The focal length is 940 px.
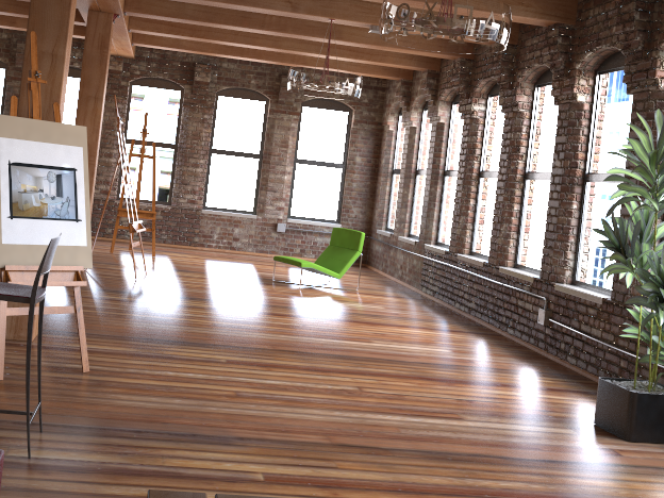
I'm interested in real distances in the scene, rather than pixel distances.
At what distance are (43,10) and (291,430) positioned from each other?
3.52 meters

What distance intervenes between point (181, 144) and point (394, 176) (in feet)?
12.0

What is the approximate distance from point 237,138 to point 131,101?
1.93 metres

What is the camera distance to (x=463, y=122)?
39.4 ft

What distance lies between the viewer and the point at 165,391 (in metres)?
5.81

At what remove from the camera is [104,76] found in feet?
35.8

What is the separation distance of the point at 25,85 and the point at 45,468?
11.1 ft

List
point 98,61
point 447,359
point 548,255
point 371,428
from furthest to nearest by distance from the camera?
1. point 98,61
2. point 548,255
3. point 447,359
4. point 371,428

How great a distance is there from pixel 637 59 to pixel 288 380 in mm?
3777

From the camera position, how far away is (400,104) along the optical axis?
48.6ft

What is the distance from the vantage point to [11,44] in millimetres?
15221

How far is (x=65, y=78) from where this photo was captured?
22.2 feet

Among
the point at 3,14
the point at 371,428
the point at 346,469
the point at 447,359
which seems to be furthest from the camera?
the point at 3,14

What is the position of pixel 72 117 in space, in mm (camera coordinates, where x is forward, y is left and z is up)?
(15717, 4388, 2221)

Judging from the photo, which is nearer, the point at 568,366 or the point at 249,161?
the point at 568,366

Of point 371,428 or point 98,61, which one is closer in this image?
point 371,428

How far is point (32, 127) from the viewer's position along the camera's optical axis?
589cm

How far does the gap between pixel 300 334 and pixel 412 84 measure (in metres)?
7.09

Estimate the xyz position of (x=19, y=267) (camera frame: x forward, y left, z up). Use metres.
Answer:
(5.69, 1.89, -0.11)

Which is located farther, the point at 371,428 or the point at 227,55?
the point at 227,55

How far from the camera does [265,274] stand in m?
13.4

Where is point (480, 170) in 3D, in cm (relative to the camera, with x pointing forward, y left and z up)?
(1168, -184, 97)

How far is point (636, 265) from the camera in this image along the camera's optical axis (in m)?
6.05
